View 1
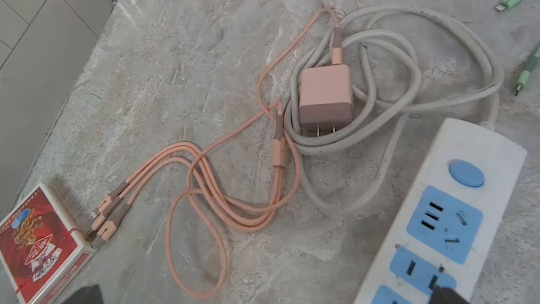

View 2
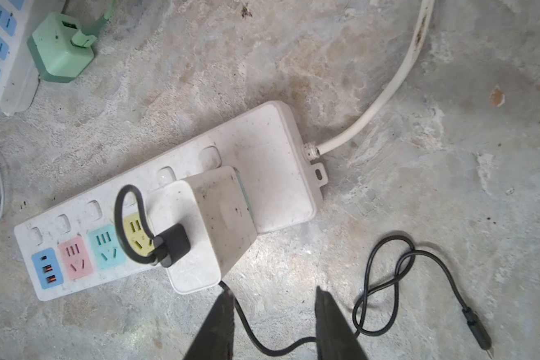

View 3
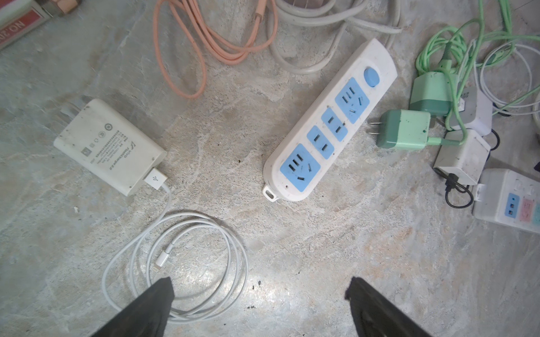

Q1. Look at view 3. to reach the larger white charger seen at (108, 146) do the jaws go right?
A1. no

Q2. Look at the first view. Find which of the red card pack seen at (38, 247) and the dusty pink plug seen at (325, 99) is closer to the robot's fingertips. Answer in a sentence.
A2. Weighing the red card pack seen at (38, 247) against the dusty pink plug seen at (325, 99), the one closer to the hand is the dusty pink plug.

